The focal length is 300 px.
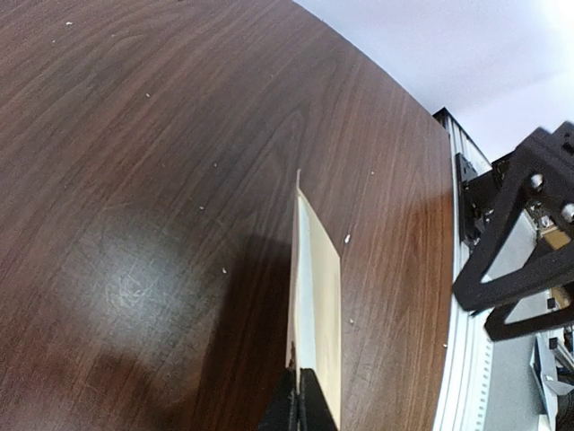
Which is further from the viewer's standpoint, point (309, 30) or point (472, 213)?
point (472, 213)

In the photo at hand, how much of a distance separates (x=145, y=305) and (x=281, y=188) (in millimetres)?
148

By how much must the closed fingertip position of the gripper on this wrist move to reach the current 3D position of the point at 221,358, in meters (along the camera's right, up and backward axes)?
(-0.050, -0.037, -0.092)

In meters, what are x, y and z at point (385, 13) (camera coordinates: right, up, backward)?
(0.161, 0.375, -0.433)

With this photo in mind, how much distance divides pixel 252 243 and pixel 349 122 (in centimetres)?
21.2

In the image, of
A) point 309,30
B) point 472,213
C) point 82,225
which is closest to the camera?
point 82,225

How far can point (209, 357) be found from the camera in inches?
7.14

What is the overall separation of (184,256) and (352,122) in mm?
264

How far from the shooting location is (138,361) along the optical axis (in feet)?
0.515

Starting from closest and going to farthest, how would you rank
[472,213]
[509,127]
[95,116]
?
[95,116] < [472,213] < [509,127]

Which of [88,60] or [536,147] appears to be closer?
[536,147]

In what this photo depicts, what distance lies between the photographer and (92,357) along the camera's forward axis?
14.2 cm

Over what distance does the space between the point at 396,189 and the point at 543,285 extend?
0.910ft

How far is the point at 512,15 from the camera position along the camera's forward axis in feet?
1.144

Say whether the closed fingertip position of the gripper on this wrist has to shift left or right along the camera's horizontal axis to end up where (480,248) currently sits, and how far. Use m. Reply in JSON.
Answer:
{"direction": "right", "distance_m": 0.081}

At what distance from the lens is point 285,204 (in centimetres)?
25.8

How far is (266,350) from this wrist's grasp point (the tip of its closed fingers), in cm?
11.8

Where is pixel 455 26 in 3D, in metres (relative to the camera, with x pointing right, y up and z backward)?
(0.287, 0.355, -0.410)

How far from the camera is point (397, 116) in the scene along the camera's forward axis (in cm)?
43.1

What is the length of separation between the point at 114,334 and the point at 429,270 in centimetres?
32.7

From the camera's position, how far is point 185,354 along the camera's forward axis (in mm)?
174

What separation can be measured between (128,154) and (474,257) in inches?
9.03

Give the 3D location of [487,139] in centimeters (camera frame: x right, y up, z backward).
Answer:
(44.3, 19.5, -58.2)

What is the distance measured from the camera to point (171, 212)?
0.203m

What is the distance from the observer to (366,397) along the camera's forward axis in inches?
9.08

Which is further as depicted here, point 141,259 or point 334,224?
point 334,224

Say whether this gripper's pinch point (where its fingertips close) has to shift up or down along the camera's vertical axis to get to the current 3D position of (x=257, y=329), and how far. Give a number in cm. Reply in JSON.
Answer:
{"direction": "down", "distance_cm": 2.2}
